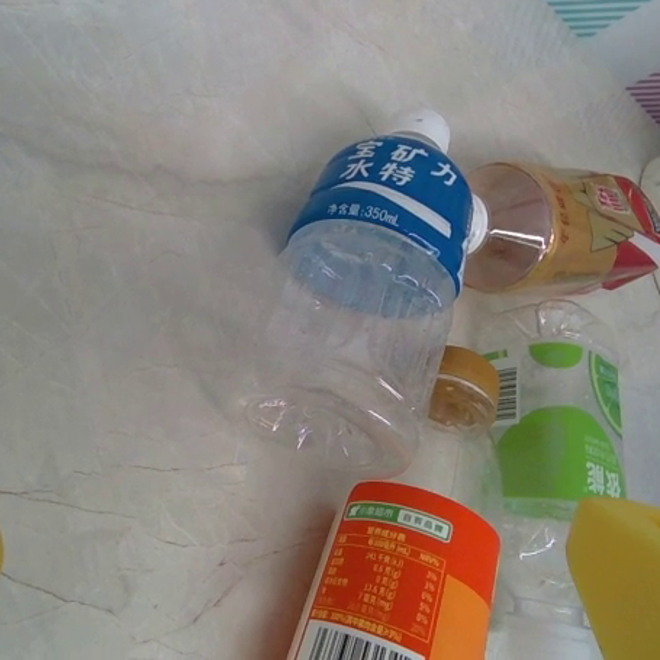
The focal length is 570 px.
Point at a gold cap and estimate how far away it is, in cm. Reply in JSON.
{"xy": [466, 385], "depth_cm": 22.9}
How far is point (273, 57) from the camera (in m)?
0.262
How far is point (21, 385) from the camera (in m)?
0.164
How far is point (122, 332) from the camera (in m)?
0.187
